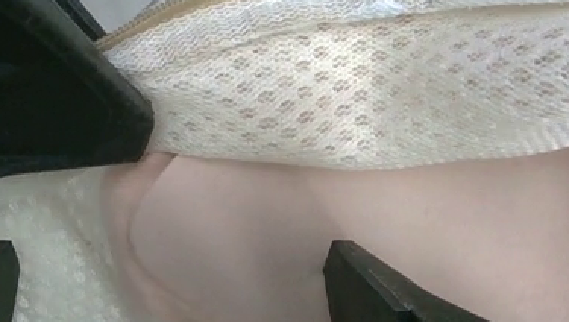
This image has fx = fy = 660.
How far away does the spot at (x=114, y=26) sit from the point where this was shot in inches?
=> 7.8 in
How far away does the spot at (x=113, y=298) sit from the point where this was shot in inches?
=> 5.7 in
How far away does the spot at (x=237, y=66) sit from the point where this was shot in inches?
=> 5.0 in
